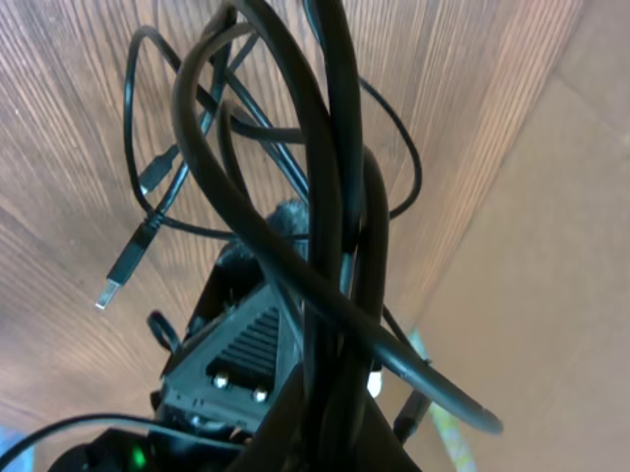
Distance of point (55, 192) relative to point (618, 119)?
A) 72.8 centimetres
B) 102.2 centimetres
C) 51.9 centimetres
C)
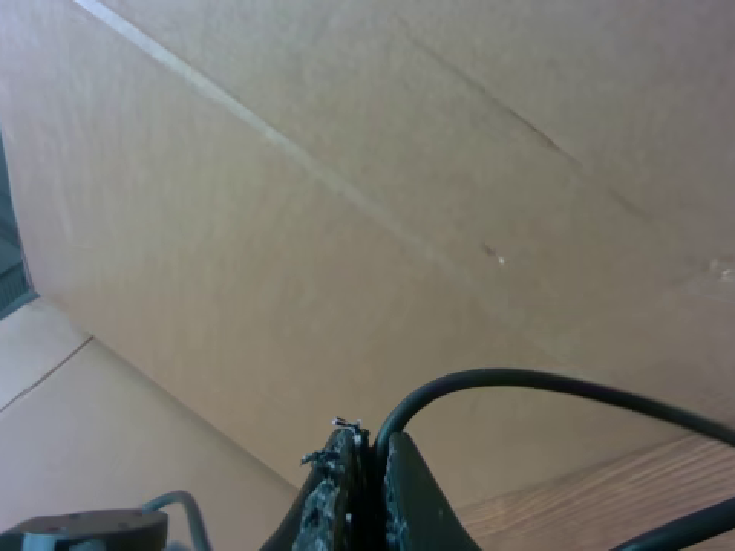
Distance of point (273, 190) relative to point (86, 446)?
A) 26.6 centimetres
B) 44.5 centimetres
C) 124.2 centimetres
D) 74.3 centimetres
D)
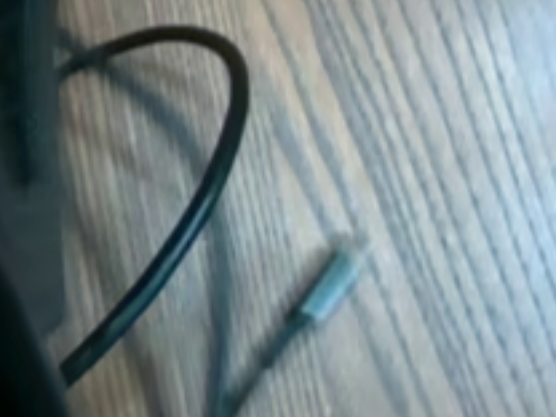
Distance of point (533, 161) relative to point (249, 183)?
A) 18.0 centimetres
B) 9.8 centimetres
B)
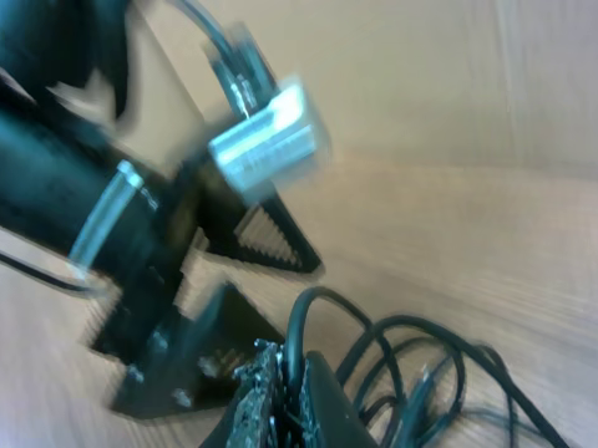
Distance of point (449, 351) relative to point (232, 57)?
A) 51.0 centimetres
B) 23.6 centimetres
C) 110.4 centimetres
B)
